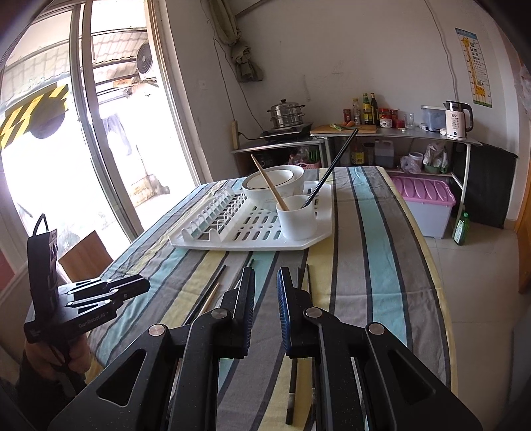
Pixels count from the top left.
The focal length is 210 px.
Query: More than 100 millimetres wide: is that true of the white cup at (297, 222)? True or false?
Result: false
Query: the depth at the pink-lidded bin at (430, 201) (mm)?
Result: approximately 963 millimetres
